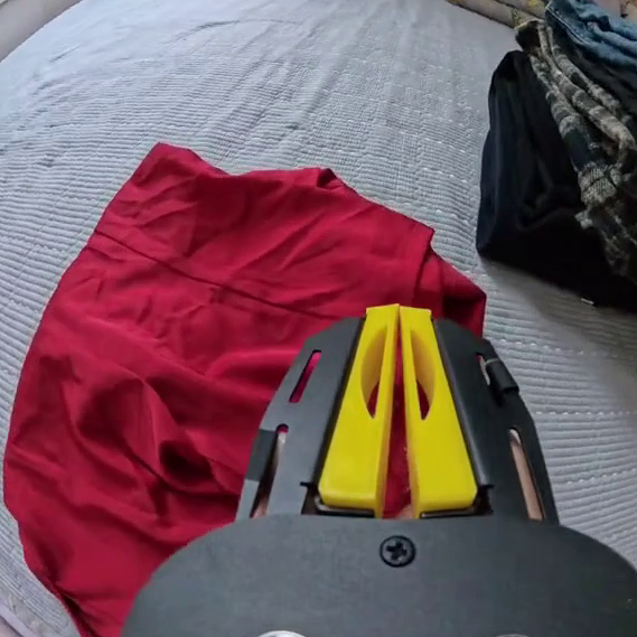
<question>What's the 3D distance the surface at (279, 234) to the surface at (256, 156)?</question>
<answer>Straight line: 6 inches.</answer>
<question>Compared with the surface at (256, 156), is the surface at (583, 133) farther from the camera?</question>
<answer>No.</answer>
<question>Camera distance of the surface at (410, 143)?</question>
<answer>14 inches, roughly.</answer>
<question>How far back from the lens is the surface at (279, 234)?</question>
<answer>Estimated at 11 inches.</answer>
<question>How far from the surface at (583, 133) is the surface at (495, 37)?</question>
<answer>It comes to 33 inches.</answer>
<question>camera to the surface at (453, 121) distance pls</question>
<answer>Its depth is about 15 inches.</answer>
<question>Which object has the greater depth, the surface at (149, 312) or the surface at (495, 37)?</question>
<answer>My answer is the surface at (495, 37).</answer>
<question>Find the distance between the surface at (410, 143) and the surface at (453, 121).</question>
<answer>Looks like 5 inches.</answer>
